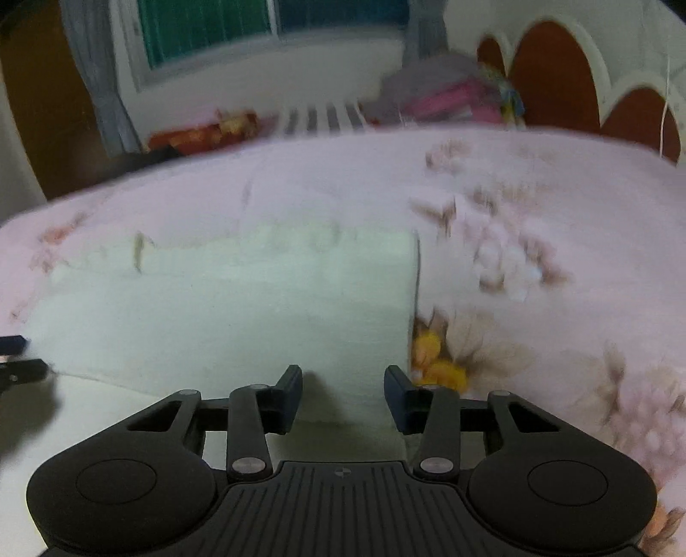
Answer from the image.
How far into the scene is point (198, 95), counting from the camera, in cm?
145.5
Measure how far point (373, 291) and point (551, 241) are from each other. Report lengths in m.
0.180
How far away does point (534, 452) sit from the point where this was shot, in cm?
5.5
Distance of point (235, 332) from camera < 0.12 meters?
No.
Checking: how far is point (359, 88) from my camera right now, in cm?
152.0
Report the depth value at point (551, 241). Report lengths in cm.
24.6
